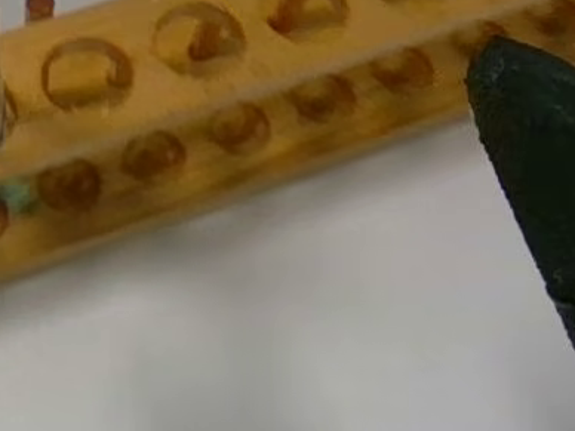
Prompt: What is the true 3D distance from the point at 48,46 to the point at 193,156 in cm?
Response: 9.3

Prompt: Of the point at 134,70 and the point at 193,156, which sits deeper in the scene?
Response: point at 193,156

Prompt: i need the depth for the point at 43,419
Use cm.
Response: 28.8

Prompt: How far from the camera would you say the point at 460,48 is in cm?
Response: 35.6

